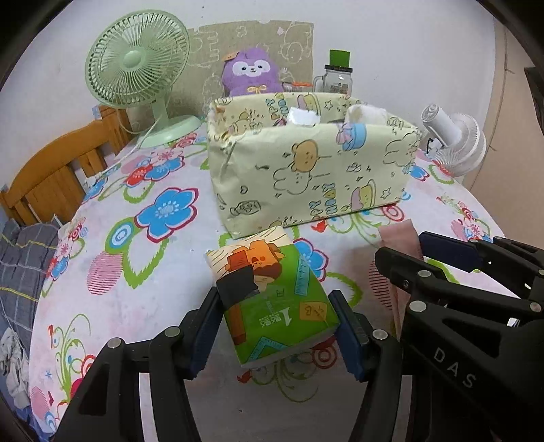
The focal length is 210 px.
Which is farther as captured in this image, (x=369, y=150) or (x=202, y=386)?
(x=369, y=150)

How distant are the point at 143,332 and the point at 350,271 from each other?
17.7cm

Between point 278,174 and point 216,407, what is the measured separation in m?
0.16

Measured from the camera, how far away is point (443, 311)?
5.3cm

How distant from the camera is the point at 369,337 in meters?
0.07

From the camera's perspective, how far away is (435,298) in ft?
0.22

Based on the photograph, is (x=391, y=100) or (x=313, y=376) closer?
(x=313, y=376)

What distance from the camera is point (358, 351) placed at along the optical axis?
67 millimetres

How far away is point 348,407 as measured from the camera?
96 millimetres

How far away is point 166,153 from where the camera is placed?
0.34 metres

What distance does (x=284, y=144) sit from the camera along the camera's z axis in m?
0.12

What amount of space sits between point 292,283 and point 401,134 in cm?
15.6

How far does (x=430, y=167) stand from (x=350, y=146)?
292 millimetres

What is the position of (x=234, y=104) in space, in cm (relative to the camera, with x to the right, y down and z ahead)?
(-5.0, -16.3, 21.6)

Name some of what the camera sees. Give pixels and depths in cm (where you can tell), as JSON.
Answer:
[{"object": "green ribbed fan", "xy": [136, 64]}, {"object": "green tissue pack", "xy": [272, 303], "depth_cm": 9.9}, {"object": "tablecloth", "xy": [136, 305], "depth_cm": 14.5}]

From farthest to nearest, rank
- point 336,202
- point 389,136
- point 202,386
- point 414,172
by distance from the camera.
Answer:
1. point 414,172
2. point 336,202
3. point 389,136
4. point 202,386

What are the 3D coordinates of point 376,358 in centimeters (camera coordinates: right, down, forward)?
(3.9, 4.6, 6.3)

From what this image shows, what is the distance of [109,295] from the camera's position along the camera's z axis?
5.88 inches
